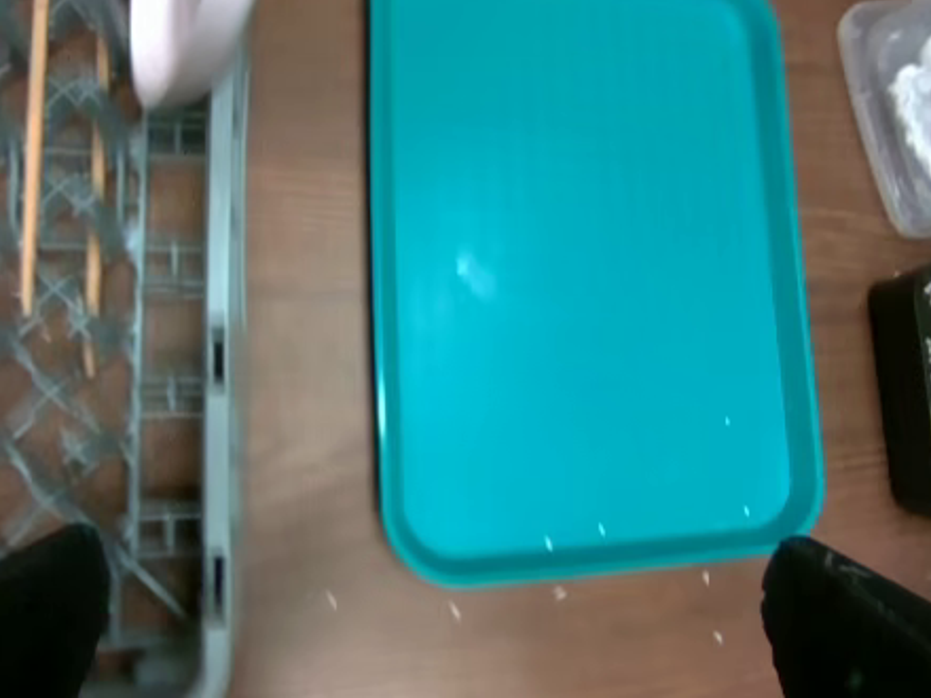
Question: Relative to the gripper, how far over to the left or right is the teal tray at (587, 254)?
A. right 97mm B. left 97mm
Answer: A

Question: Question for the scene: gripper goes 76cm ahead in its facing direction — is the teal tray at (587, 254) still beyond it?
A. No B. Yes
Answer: A

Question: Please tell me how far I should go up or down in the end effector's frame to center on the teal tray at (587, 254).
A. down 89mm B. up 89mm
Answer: A

